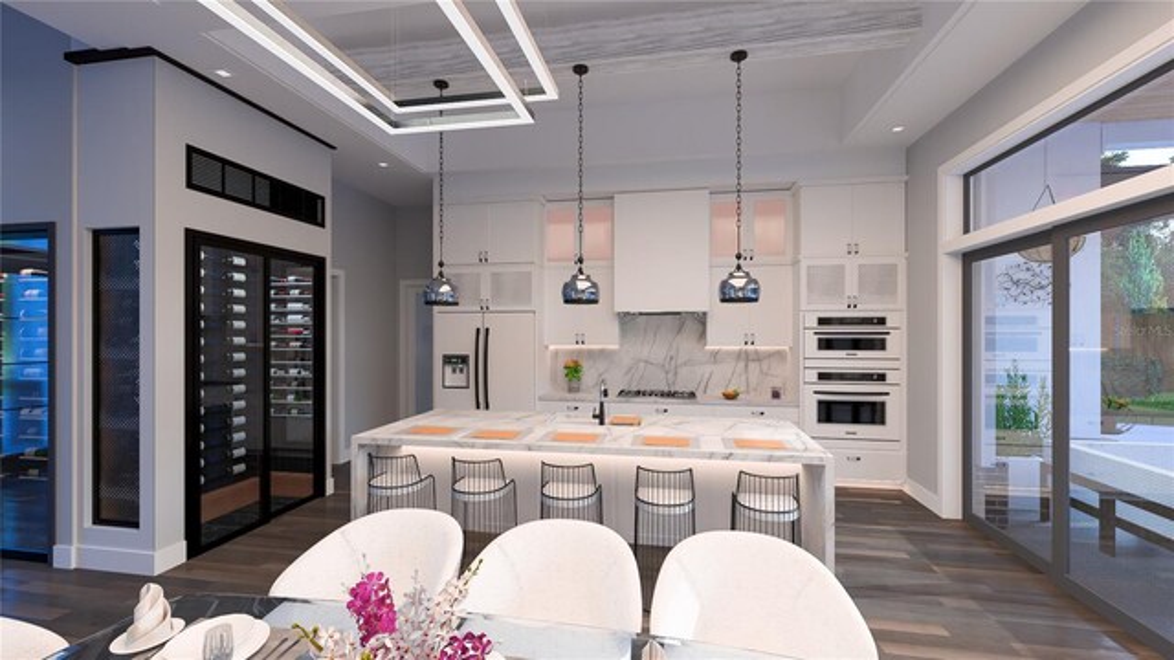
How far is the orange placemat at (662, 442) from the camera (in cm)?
309.6
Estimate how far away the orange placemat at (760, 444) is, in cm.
300.8
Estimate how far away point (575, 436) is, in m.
3.215
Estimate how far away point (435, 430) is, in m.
3.383
